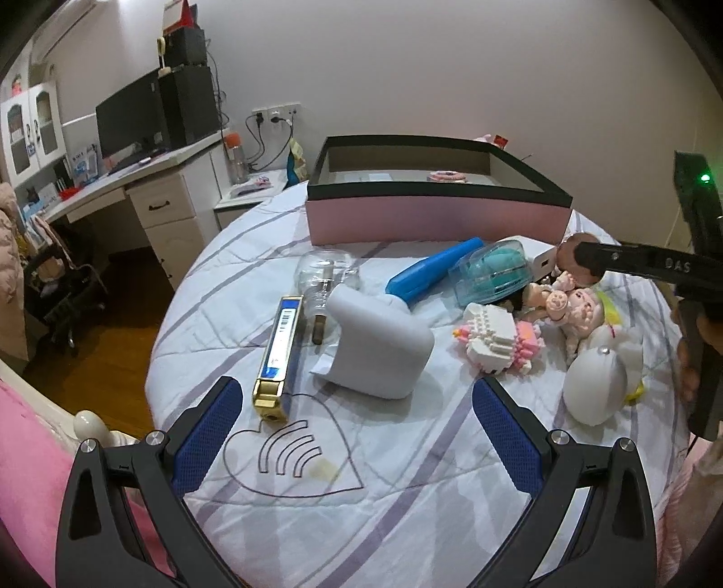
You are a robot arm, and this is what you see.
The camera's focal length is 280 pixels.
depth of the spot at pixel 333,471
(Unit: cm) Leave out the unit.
11.2
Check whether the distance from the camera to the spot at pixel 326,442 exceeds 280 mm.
no
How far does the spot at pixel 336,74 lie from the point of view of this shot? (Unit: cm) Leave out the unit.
98.0
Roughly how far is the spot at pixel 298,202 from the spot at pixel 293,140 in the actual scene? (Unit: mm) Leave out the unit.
1016
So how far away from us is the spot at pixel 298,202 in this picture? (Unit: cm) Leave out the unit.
33.0
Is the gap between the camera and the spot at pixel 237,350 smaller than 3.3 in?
no
